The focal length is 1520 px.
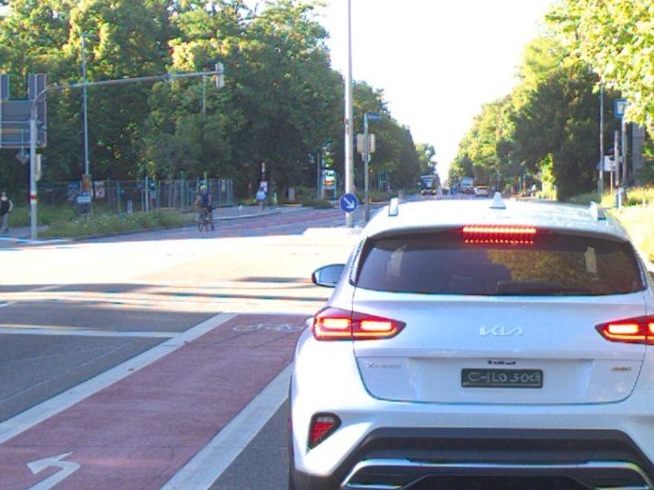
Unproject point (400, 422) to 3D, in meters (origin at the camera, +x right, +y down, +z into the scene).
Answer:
(0.30, 0.68, 6.12)

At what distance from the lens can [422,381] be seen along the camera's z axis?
6.13 m

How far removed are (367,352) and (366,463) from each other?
1.38 ft

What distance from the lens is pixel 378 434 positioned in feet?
20.1

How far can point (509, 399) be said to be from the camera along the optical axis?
6.06m

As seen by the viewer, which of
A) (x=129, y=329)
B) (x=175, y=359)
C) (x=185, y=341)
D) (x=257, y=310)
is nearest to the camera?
(x=175, y=359)

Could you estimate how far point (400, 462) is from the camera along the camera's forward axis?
6089 millimetres

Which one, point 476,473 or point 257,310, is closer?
point 476,473

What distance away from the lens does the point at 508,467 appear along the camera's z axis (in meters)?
6.03

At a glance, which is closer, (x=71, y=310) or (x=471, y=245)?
(x=471, y=245)

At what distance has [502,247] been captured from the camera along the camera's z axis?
6.42 meters

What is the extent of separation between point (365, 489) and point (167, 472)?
271 cm

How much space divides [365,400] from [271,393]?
5704mm

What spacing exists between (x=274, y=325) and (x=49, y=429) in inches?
301

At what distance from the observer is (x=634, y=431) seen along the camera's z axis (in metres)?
5.95

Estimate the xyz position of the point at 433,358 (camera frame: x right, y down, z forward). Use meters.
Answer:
(0.43, 0.44, 6.11)

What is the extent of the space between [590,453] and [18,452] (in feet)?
14.2

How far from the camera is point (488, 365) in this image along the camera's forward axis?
19.9 feet

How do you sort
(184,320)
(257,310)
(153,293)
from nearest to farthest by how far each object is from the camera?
(184,320) < (257,310) < (153,293)

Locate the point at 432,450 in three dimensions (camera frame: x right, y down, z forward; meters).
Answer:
(0.42, 0.78, 6.09)

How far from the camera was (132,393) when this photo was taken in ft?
38.8

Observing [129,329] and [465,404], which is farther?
[129,329]

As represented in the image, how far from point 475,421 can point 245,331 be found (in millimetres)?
11135
